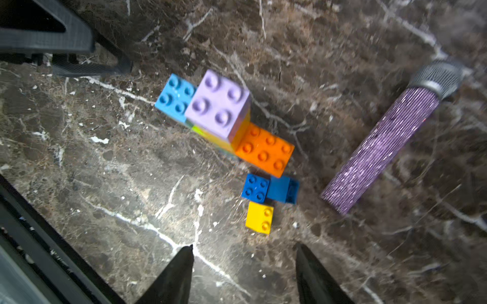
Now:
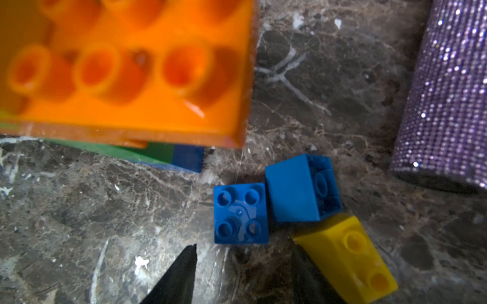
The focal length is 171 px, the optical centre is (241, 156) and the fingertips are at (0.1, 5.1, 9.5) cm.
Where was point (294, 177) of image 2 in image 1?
[282, 183]
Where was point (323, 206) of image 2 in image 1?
[287, 199]
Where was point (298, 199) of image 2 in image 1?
[279, 192]
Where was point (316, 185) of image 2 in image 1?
[288, 190]
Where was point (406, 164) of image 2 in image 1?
[323, 195]
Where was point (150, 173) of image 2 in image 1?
[214, 151]
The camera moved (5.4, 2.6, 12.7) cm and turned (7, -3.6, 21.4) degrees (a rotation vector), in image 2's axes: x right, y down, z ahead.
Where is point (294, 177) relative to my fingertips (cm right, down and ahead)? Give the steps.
Match in image 1: (282, 183)
Lens distortion: small, but non-square pixels can throw off triangulation
Depth by eye ≈ 9.7 cm
Right of the camera = (x - centre x) · depth / focal length = (294 - 241) · 9.7 / 171 = 3.0 cm
Down from the camera = (y - centre y) · depth / focal length = (177 - 156) · 9.7 / 171 = 1.2 cm
Offset = (right, down, depth) - fingertips = (3.0, 1.2, 9.7) - (0.1, 5.1, 9.5) = (2.9, -3.9, 0.2) cm
Between the fingers? no
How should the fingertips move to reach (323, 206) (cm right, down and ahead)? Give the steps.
Match in image 1: (287, 199)
Lens distortion: small
Corrected for the turn = (287, 199) rotated by (-7, 3.6, -21.4) degrees = (318, 199)
Parallax in y = 199 - 206 = -7 px, too small to triangulate
Depth by eye ≈ 9.7 cm
Right of the camera ≈ 4.7 cm
Down from the camera ≈ 2.6 cm
Offset = (right, down, depth) - fingertips = (4.7, 2.6, 9.7) - (0.1, 5.1, 9.5) = (4.6, -2.5, 0.2) cm
Between the fingers? no
